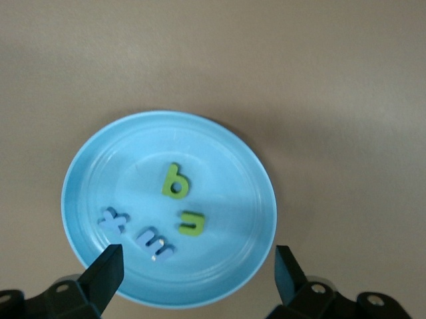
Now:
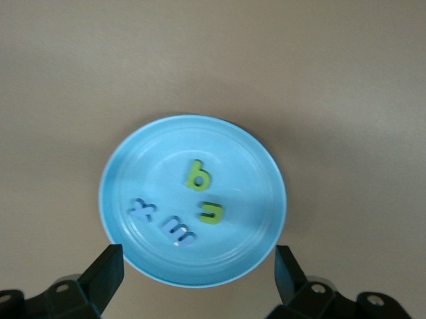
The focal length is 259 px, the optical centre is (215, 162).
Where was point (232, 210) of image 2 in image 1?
[217, 219]
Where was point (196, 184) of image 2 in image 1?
[173, 191]
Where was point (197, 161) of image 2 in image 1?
[174, 164]
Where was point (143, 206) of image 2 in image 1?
[114, 216]
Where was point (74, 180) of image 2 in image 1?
[37, 187]
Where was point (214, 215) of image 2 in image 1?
[195, 226]
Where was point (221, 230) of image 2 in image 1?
[204, 243]
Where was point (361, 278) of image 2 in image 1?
hidden
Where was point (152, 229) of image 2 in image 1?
[126, 242]
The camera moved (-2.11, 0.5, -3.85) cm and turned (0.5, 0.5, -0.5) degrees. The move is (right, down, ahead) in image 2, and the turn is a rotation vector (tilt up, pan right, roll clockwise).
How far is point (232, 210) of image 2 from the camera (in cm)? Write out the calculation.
Same point in image 1: (217, 219)
Lens distortion: small
Corrected for the turn = (217, 219) rotated by (-0.5, -0.5, 0.5) degrees = (214, 221)
Shift in x = 214 − 232 = -18 px
Pixels from centre = 214 − 215 = -1 px
Depth = (focal length × move right − pixels from centre × move ahead) ÷ shift = (259 × (-2.11) − (-1) × (-3.85)) ÷ (-18) = (-546.49 − 3.85) ÷ (-18) = -550.34 ÷ (-18) = 30.6 cm
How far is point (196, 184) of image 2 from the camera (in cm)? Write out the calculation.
Same point in image 1: (173, 191)
Lens distortion: small
Corrected for the turn = (173, 191) rotated by (-0.5, -0.5, 0.5) degrees = (170, 193)
Shift in x = 170 − 196 = -26 px
Pixels from centre = 170 − 215 = -45 px
Depth = (focal length × move right − pixels from centre × move ahead) ÷ shift = (259 × (-2.11) − (-45) × (-3.85)) ÷ (-26) = (-546.49 − 173.25) ÷ (-26) = -719.74 ÷ (-26) = 27.7 cm
